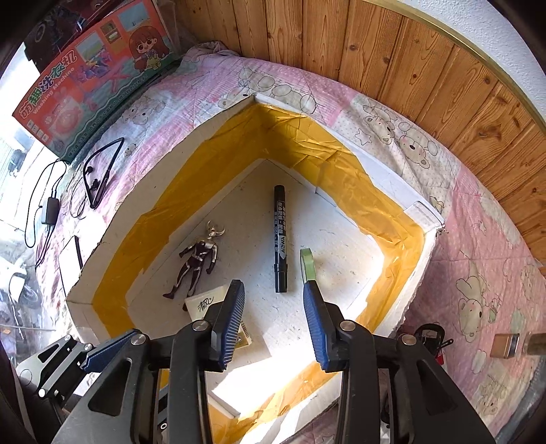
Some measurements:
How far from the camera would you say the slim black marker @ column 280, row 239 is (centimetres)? 24
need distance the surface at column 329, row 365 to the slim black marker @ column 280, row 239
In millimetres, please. 186
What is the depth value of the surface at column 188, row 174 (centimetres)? 20
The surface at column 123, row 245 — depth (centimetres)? 18
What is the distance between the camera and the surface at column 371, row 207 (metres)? 0.20
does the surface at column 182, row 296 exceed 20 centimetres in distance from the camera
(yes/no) Yes
